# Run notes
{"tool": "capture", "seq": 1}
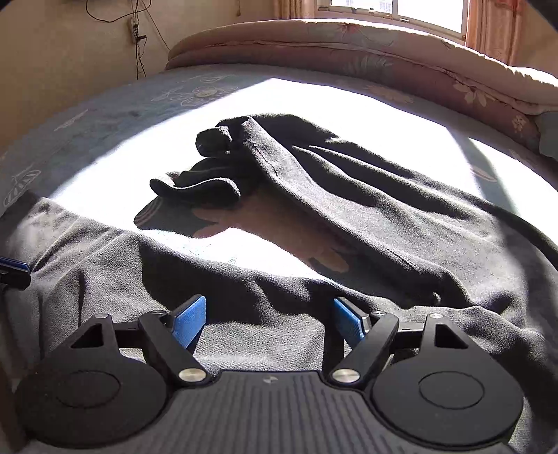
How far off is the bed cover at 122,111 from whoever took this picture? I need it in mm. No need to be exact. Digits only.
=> 498
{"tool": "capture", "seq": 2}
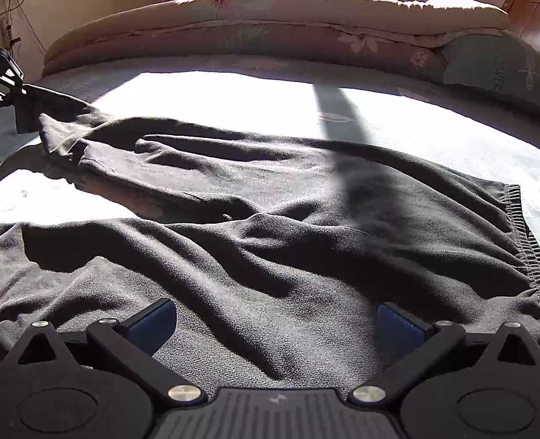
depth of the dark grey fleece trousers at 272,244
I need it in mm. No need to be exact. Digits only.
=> 238
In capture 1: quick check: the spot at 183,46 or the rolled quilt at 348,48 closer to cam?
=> rolled quilt at 348,48
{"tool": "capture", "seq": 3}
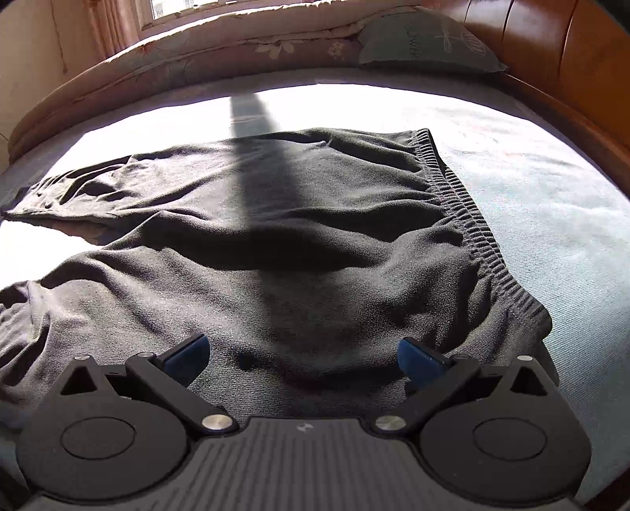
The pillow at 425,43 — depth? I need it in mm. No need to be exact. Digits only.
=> 570
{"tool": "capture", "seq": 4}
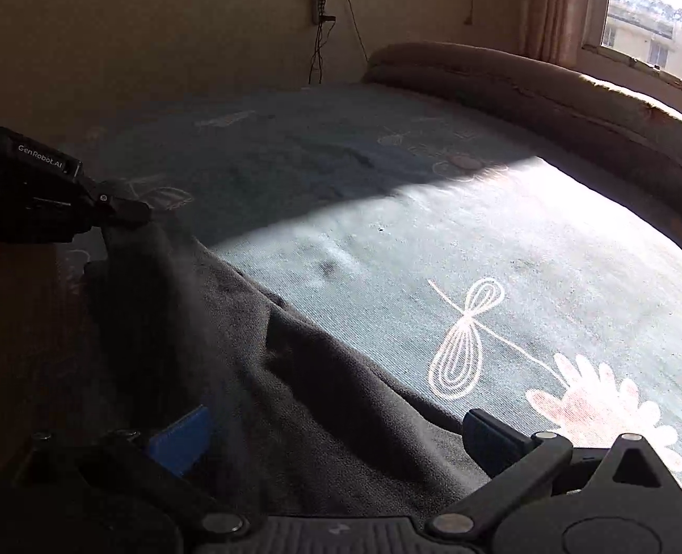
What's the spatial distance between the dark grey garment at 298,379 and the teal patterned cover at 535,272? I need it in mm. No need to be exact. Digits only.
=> 261
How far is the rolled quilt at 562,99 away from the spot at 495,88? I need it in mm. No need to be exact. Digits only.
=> 206
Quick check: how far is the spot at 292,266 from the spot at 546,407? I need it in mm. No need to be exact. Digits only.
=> 224
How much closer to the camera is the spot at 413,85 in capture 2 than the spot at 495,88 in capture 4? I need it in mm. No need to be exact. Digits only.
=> 276
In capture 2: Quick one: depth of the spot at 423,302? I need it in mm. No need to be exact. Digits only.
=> 204
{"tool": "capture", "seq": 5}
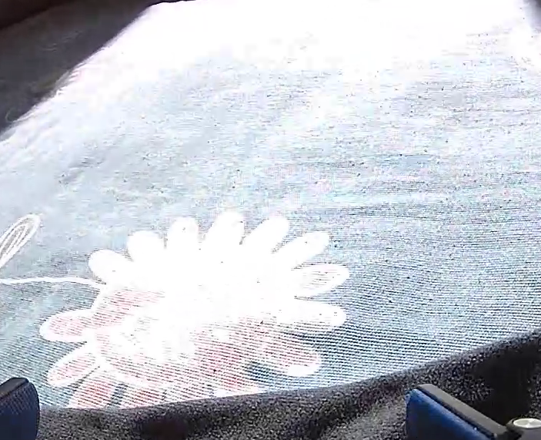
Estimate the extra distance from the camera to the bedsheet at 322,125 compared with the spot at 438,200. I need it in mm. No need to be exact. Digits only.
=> 89
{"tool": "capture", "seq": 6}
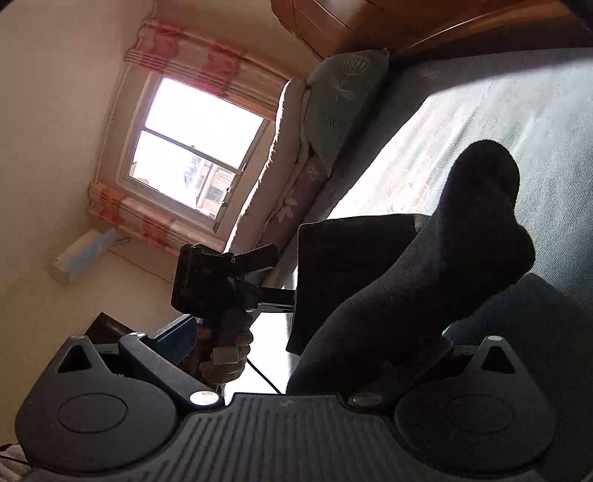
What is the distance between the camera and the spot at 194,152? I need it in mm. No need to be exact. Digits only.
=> 2612
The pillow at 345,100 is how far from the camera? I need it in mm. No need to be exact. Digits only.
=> 710
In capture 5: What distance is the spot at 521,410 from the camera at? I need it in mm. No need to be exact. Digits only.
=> 151
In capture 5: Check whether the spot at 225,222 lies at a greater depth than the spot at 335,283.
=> Yep.
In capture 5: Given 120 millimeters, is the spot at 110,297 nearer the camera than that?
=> Nope.
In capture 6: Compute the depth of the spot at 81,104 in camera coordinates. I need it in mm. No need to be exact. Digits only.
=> 1770
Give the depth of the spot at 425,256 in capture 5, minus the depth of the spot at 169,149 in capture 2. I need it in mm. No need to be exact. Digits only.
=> -133
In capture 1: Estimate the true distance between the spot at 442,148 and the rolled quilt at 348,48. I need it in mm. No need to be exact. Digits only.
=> 591
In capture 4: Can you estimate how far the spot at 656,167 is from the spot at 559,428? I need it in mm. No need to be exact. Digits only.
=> 799
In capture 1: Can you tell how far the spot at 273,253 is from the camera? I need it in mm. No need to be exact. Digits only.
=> 193
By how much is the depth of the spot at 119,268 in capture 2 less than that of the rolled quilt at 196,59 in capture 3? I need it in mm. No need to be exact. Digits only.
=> 480
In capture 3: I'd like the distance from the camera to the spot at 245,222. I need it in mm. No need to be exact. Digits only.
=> 226
